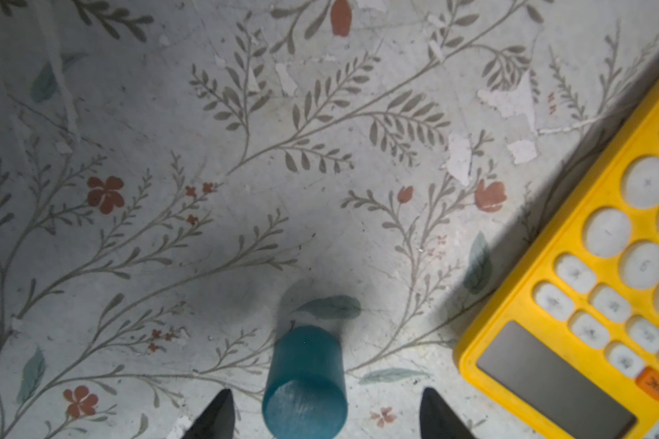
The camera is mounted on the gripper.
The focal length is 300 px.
Operator: If y grows downward from the top of the photo, does the short blue cylinder near [306, 389] have a smaller y than the yellow calculator?
Robot: no
Operator: Which side of the short blue cylinder near [306, 389] is the midpoint between the short blue cylinder near [306, 389] and the yellow calculator, right or left?
Robot: right
Operator: With scissors working down from the picture's top, which of the yellow calculator or the short blue cylinder near [306, 389] do they reach first?
Robot: the yellow calculator
Operator: If the short blue cylinder near [306, 389] and the yellow calculator were packed into a tray keeping their left-to-right order from the photo, which end would the short blue cylinder near [306, 389] go in, left or right?
Robot: left
